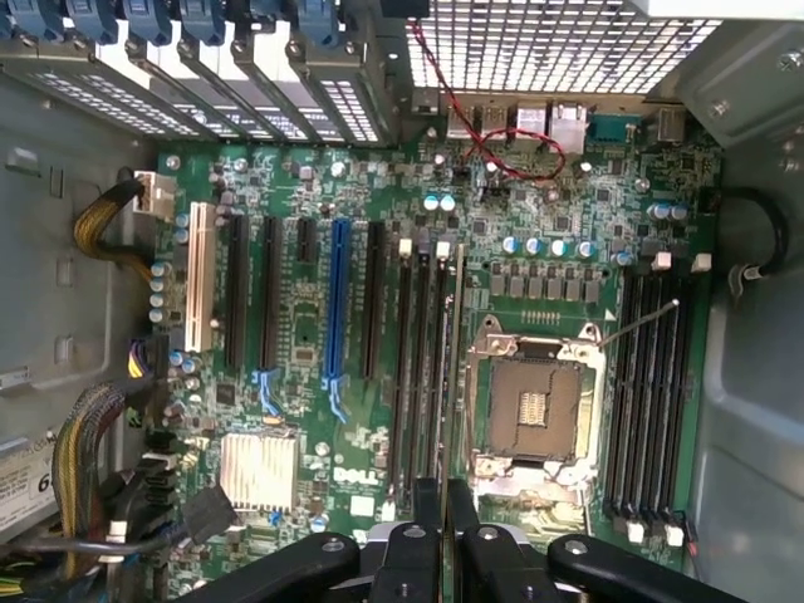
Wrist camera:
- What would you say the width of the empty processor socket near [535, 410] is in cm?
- around 5.0 cm
